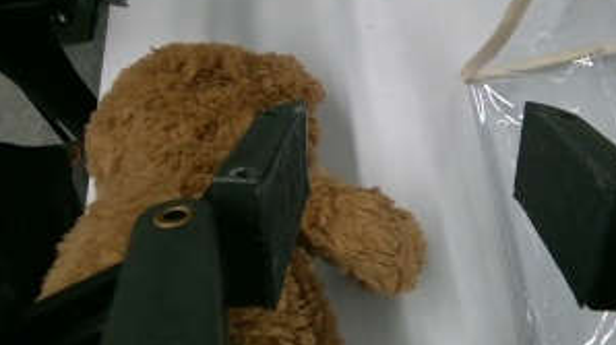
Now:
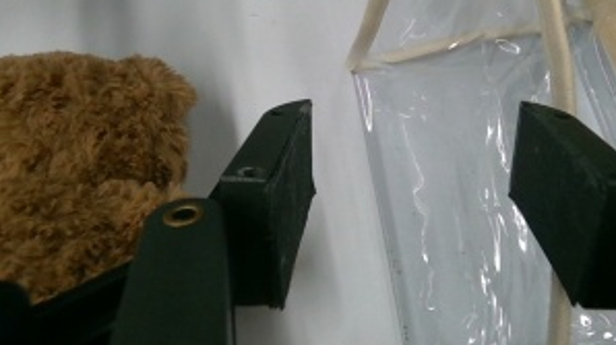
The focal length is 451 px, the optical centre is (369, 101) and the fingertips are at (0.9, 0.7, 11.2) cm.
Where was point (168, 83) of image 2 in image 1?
[304, 77]
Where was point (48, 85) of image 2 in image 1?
[213, 66]
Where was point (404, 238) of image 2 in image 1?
[524, 247]
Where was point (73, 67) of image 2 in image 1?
[230, 53]
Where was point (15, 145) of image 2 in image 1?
[188, 115]
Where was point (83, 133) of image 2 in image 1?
[242, 110]
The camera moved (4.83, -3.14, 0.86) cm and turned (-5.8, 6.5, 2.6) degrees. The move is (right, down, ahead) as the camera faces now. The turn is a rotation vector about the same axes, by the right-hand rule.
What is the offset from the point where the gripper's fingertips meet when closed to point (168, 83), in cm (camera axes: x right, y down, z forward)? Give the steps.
Match in image 1: (304, 77)
Lens distortion: small
Without the rotation = (304, 77) rotated by (5.8, -6.5, -2.6) degrees = (248, 34)
Parallax in x = 248 - 168 = 80 px
Pixels from centre = 248 - 369 = -121 px
Depth = (focal length * move right - pixels from centre * move ahead) / parallax = (451 * 4.83 - (-121) * 0.86) / 80 = (2178.33 - (-104.06)) / 80 = 2282.39 / 80 = 28.5 cm
Right of the camera = (x - centre x) * depth / focal length = (168 - 369) * 28.5 / 451 = -12.7 cm
Down from the camera = (y - centre y) * depth / focal length = (83 - 101) * 28.5 / 451 = -1.1 cm
From the fingertips = (right, down, depth) - fingertips = (-12.7, -1.1, 28.5) - (0.9, 0.7, 11.2) = (-13.6, -1.8, 17.3) cm
Would the fingertips close on that exact spot? no
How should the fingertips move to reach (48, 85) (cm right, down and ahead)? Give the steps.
Match in image 1: (213, 66)
Lens distortion: small
Without the rotation = (213, 66) rotated by (5.8, -6.5, -2.6) degrees = (148, 25)
Parallax in x = 148 - 48 = 100 px
Pixels from centre = 148 - 369 = -221 px
Depth = (focal length * move right - pixels from centre * move ahead) / parallax = (451 * 4.83 - (-221) * 0.86) / 100 = (2178.33 - (-190.06)) / 100 = 2368.39 / 100 = 23.7 cm
Right of the camera: about -17.1 cm
Down from the camera: about -0.8 cm
From the fingertips = (right, down, depth) - fingertips = (-17.1, -0.8, 23.7) - (0.9, 0.7, 11.2) = (-18.0, -1.5, 12.5) cm
Would the fingertips close on that exact spot? no
